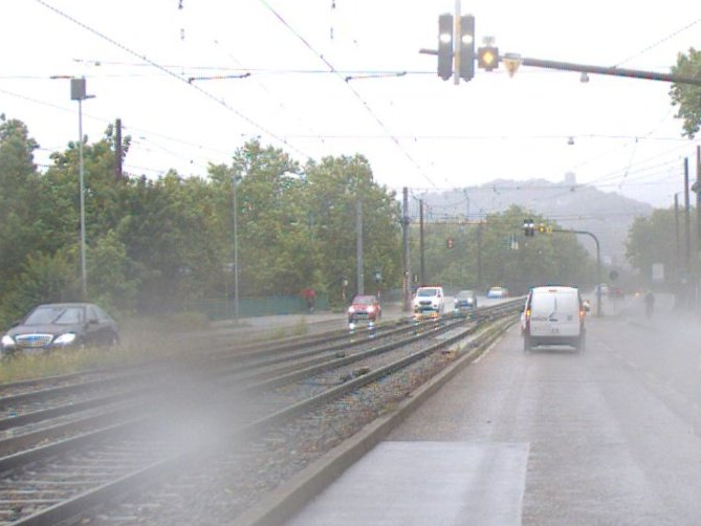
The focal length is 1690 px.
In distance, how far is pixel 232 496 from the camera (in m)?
12.6

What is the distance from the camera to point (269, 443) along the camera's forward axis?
689 inches

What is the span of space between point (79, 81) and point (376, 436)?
19.0 meters

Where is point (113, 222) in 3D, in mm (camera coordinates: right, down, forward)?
(-10208, -1659, 76210)

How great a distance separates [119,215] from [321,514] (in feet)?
215

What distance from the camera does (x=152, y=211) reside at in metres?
75.7

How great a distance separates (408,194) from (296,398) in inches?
264

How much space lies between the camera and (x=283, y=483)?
1333cm

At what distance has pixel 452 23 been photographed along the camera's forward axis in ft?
102

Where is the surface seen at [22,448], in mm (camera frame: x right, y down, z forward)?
(-3275, 1800, 17704)

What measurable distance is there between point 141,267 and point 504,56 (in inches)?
1765

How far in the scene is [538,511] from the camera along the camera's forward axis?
38.9 feet

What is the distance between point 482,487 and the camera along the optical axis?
43.9ft

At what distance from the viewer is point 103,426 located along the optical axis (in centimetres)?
2061

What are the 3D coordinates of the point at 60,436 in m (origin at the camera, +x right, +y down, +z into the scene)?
(-3.15, 1.81, 19.17)

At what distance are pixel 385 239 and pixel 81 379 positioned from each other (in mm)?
6114

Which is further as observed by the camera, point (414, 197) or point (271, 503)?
point (414, 197)

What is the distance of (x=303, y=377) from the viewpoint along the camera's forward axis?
3194 cm

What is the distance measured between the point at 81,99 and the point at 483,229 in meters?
8.74
